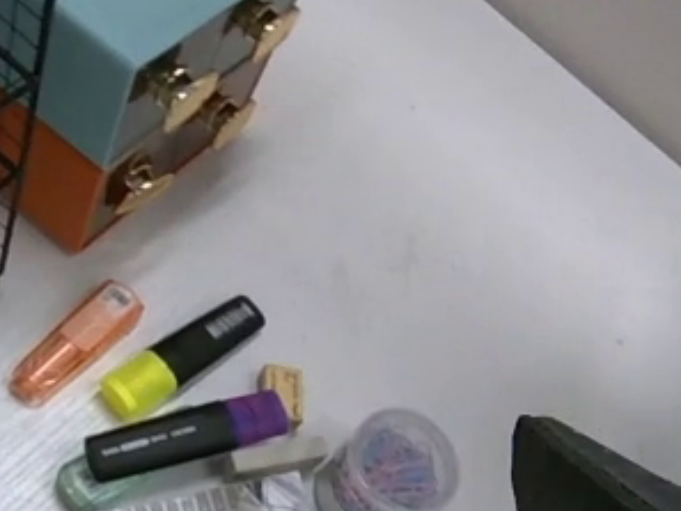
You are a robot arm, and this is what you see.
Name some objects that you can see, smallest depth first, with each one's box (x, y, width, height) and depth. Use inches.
purple black marker: [85, 392, 206, 89], 17.9 in
yellow black highlighter: [101, 296, 165, 126], 18.3 in
orange highlighter: [9, 280, 135, 126], 18.9 in
white eraser: [227, 435, 103, 46], 19.1 in
small wooden block: [259, 364, 46, 65], 19.7 in

